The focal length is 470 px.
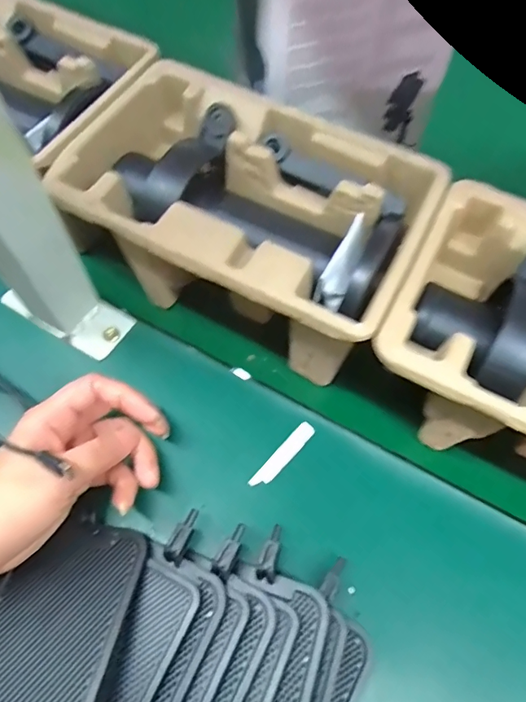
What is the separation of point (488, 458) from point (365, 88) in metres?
0.296

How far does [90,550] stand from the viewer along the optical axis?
280mm

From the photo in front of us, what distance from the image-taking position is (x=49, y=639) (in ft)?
0.822

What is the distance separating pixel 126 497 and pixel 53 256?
17.1 centimetres

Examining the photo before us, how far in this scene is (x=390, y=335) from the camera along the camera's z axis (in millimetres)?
253

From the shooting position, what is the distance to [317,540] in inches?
13.99

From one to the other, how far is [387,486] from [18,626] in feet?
0.842

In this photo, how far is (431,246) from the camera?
0.279 metres

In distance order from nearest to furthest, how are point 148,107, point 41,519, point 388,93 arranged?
point 41,519 < point 148,107 < point 388,93

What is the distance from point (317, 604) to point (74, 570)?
14.0cm

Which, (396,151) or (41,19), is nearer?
(396,151)

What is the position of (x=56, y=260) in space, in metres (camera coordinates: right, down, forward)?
(-0.144, -0.063, 0.330)

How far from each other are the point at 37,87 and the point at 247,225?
21.5cm

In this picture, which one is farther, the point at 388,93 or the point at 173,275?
the point at 388,93

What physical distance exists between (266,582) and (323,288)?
175mm

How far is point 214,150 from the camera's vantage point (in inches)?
13.10

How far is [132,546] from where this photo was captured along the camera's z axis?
0.280 meters

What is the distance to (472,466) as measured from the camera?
35.1 cm

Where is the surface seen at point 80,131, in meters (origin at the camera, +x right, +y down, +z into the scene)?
(-0.118, -0.141, 0.306)

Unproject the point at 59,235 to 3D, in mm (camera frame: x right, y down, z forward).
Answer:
(-135, -76, 315)

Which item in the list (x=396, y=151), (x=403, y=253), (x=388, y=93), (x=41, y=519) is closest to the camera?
(x=41, y=519)

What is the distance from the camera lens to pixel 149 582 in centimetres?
27.1

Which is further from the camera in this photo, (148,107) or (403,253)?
(148,107)
